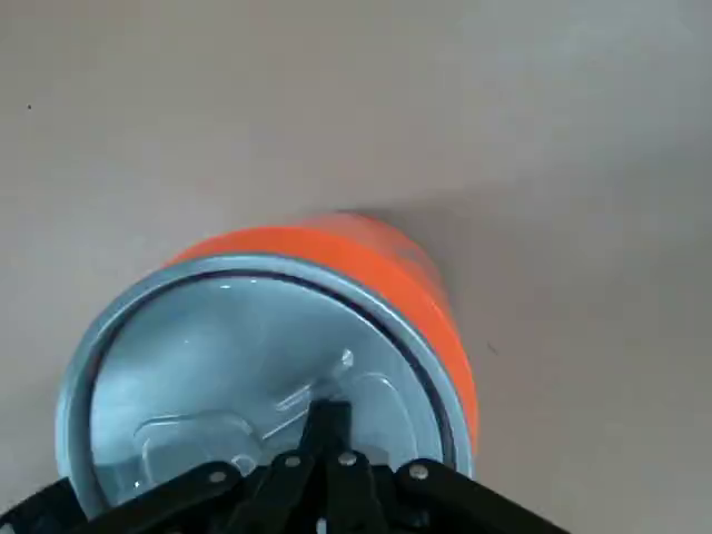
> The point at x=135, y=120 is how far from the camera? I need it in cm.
approx. 35.2 cm
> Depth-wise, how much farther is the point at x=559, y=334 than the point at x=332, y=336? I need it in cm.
approx. 18.6 cm
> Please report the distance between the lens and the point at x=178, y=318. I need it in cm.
approx. 14.9 cm
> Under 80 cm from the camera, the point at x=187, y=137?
yes
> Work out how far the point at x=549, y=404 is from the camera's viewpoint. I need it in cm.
approx. 34.4 cm
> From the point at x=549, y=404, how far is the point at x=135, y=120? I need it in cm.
approx. 40.8 cm
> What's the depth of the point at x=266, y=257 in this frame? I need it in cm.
approx. 13.8 cm
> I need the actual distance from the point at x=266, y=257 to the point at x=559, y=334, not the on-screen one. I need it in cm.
approx. 27.5 cm
